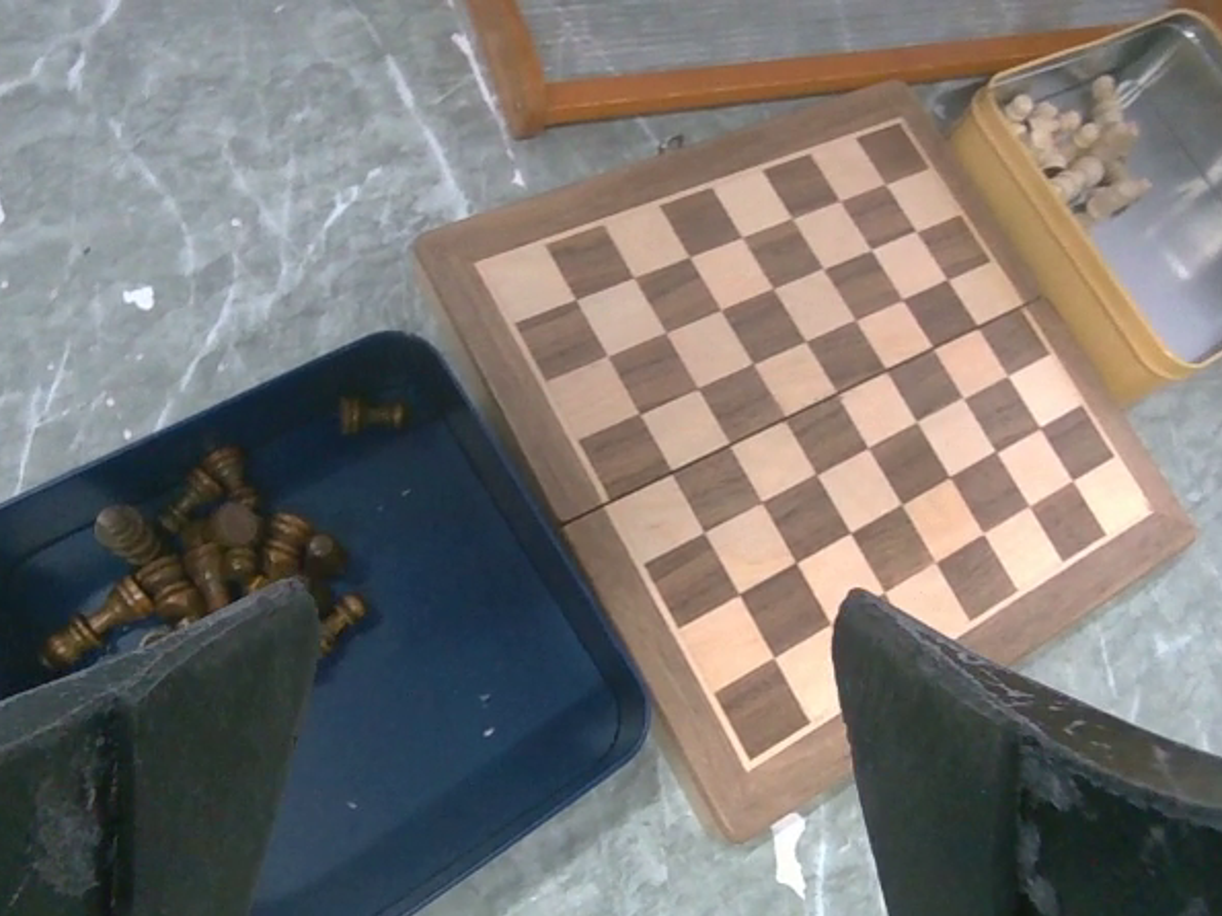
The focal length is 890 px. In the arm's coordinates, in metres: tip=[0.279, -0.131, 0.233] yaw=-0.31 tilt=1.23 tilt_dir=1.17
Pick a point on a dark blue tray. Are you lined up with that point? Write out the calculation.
Dark blue tray: at (479, 699)
Spot straight below the gripper: (463, 720)
Offset right in the picture ≈ 0.006 m
Offset up in the picture ≈ 0.008 m
Picture right, in the arm's axes = (cos(yaw), sin(yaw)) = (cos(-0.31), sin(-0.31)) = (0.952, -0.305)
Picture up, in the arm's axes = (-sin(yaw), cos(yaw)) = (0.305, 0.952)
Move = offset right × picture right + offset up × picture up = 0.006 × (0.952, -0.305) + 0.008 × (0.305, 0.952) = (0.008, 0.006) m
Goal = tip + move = (0.279, -0.131) + (0.008, 0.006) = (0.287, -0.125) m
Distance to move = √(0.008² + 0.006²) = 0.010 m
Lined up (within 0.02 m)? 0.010 < 0.02, so yes
